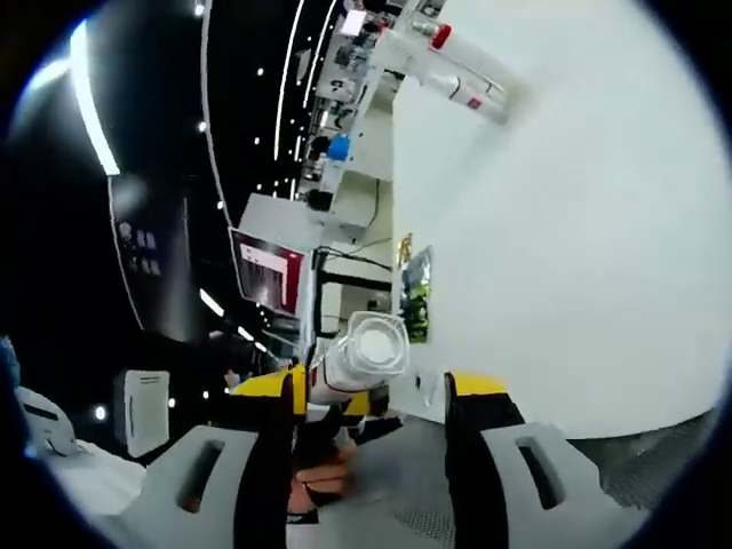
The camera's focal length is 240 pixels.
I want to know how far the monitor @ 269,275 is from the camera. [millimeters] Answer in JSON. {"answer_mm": 690}
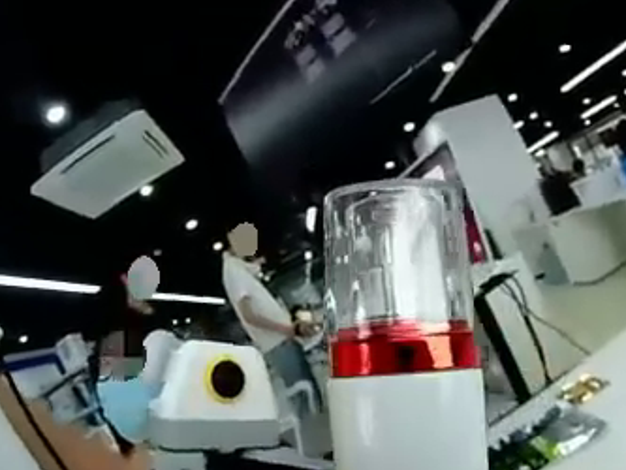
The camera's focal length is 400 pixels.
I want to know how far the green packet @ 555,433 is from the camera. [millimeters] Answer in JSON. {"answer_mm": 352}
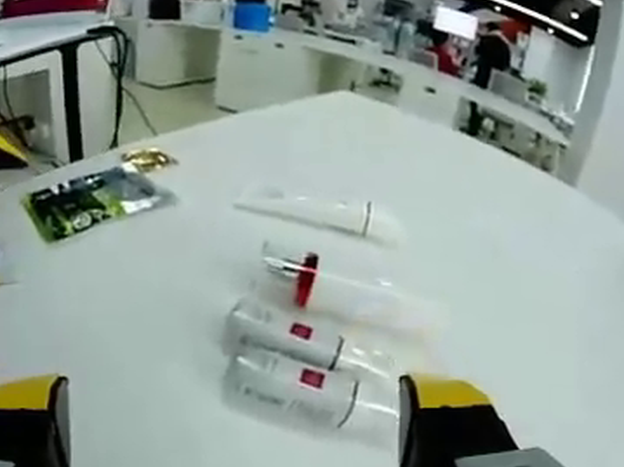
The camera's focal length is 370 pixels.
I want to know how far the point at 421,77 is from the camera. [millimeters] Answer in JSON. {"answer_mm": 2224}
